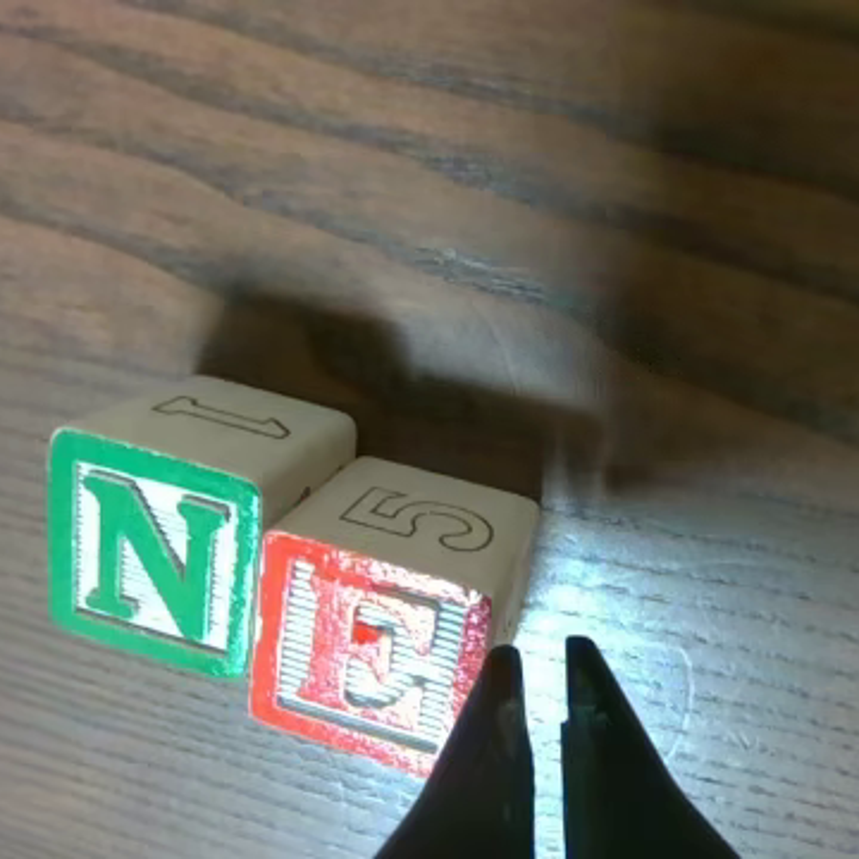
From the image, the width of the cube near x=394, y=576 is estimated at 3.0 cm.
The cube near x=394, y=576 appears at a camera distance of 9.2 cm.
